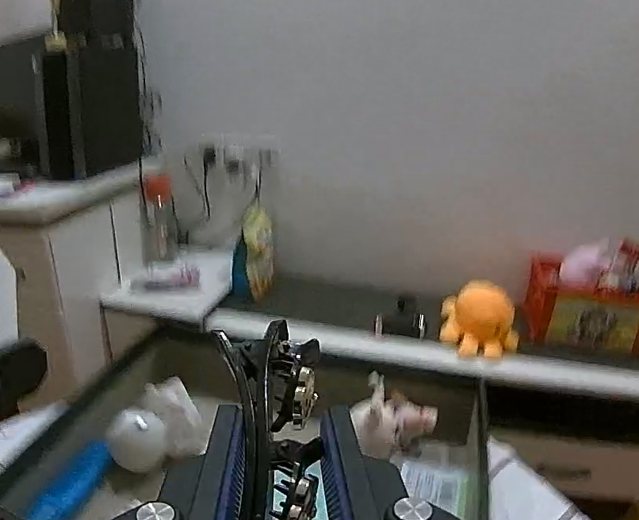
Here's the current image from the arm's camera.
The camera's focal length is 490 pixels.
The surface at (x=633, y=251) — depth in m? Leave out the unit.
1.13

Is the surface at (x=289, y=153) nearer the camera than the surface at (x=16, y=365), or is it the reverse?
surface at (x=16, y=365)

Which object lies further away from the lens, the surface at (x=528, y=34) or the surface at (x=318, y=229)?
surface at (x=318, y=229)

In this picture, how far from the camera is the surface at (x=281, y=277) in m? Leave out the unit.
1.42

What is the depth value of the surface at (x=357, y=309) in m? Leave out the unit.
1.24

